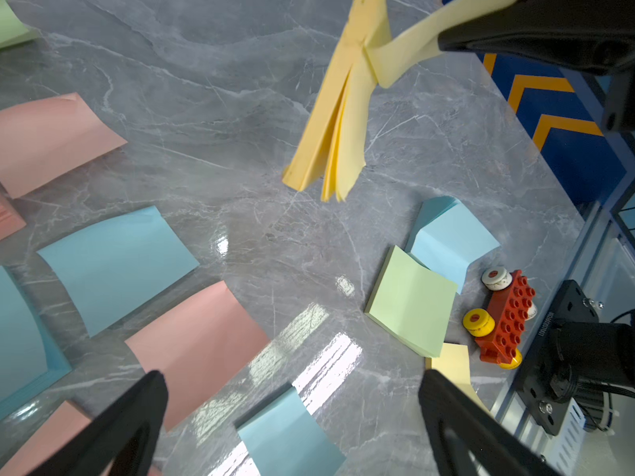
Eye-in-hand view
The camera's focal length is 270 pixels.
[request] Determine whether the curled blue page @ (119,264) is positioned farther from the camera than pixel (270,431). Reply YES or NO.
[reply] NO
[request] What's the camera's distance to the curled pink page @ (199,346) (cm)?
[reply] 18.7 centimetres, roughly.
[request] Distance between the curled blue page @ (119,264) and the curled pink page @ (199,346) please
Measure in cm.
[reply] My estimate is 7.9 centimetres.
[request] What is the depth value of pixel (591,88) (cm)?
[reply] 46.7 centimetres.
[request] Pixel (480,407) and pixel (36,229): distance (cm)?
[reply] Just about 26.1 centimetres.
[request] For this image, determine the depth of pixel (36,229). Measure in cm.
[reply] Roughly 16.7 centimetres from the viewpoint.
[request] How far apart, point to point, are pixel (340,389) and pixel (591,88) (cm)?
[reply] Estimated: 59.1 centimetres.
